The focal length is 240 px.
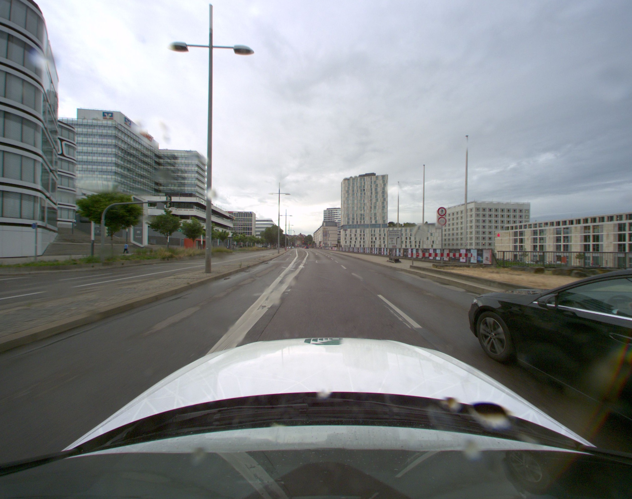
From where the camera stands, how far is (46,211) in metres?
26.0

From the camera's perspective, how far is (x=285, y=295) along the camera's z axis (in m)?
7.32

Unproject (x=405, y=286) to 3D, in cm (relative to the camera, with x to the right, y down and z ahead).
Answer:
(320, 140, 884)

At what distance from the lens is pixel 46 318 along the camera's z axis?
459 cm

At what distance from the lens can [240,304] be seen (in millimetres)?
6408

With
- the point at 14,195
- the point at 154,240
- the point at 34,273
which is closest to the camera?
the point at 34,273

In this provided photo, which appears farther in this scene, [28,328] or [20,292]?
[20,292]

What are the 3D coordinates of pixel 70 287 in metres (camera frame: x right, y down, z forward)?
(-9.89, 1.53, 9.34)

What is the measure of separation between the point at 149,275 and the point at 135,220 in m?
13.0

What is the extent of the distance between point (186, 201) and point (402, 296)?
86.8 metres

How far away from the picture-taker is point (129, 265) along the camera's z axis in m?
21.0

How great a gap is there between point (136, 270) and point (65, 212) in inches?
2272

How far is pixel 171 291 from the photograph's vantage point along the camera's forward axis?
778 centimetres

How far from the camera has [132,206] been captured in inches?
855

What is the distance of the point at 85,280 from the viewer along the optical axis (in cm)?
1170

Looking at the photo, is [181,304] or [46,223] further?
[46,223]

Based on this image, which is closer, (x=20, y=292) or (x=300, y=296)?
(x=300, y=296)

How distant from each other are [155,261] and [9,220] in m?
11.8

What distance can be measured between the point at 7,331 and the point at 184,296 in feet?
11.6

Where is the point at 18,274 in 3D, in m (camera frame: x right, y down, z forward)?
(-18.16, 1.55, 14.23)

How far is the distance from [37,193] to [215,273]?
26065mm

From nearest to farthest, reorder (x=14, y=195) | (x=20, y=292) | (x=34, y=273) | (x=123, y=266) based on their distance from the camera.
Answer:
(x=20, y=292) → (x=34, y=273) → (x=123, y=266) → (x=14, y=195)

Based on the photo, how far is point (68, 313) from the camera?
4916mm
